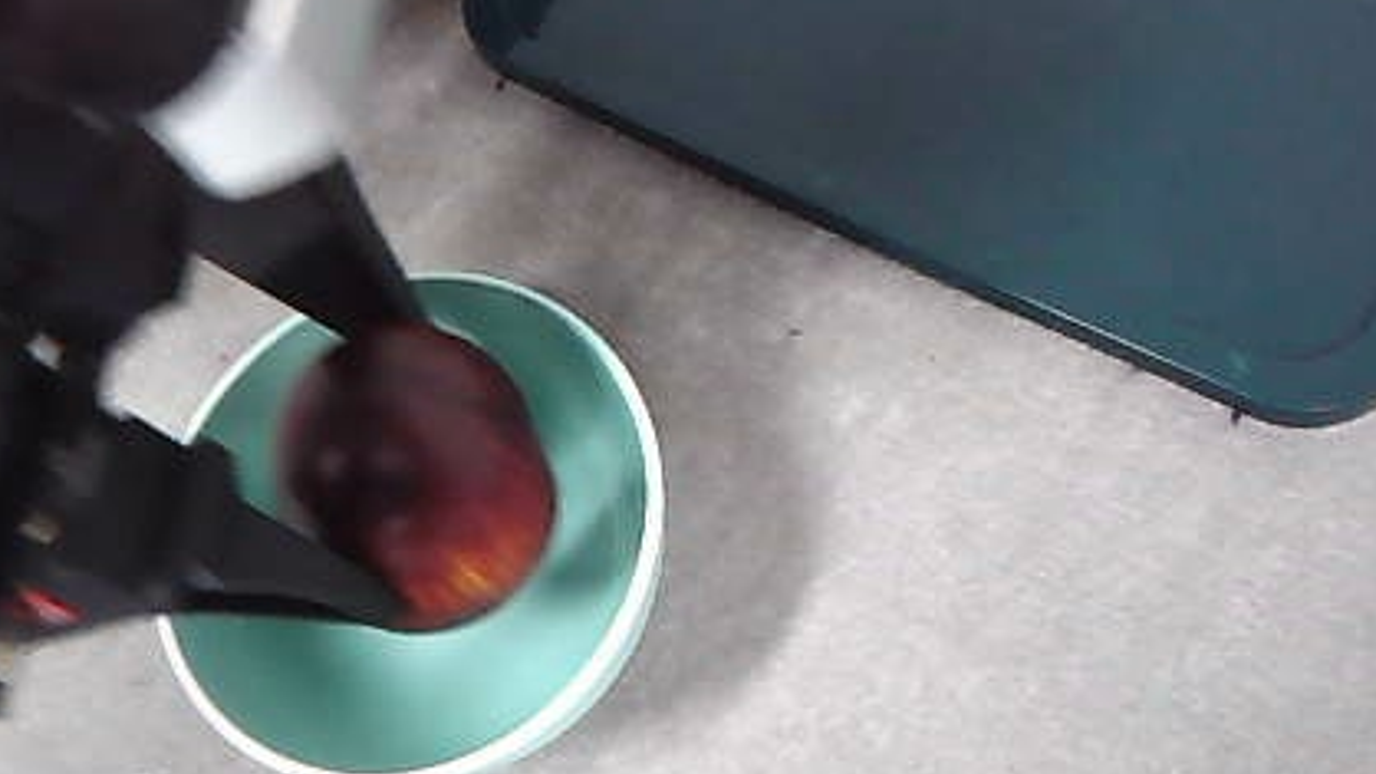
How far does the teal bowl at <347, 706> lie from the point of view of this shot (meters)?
0.356 m
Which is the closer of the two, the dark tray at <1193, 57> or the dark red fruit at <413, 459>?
The dark red fruit
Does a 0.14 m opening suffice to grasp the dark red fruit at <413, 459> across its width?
Yes
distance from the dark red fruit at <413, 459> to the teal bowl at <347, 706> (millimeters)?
90 mm
